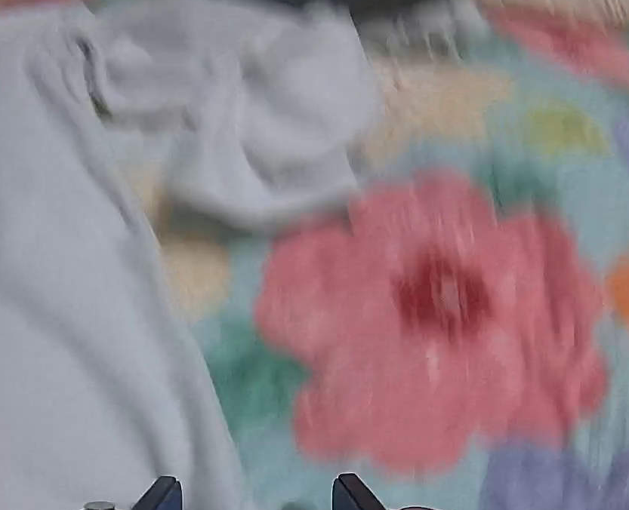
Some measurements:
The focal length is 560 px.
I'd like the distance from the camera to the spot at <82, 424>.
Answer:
~17.0 centimeters
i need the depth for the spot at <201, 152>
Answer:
~28.1 centimeters
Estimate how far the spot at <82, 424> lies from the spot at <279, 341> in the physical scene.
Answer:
~7.5 centimeters
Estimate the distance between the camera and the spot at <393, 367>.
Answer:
~19.2 centimeters
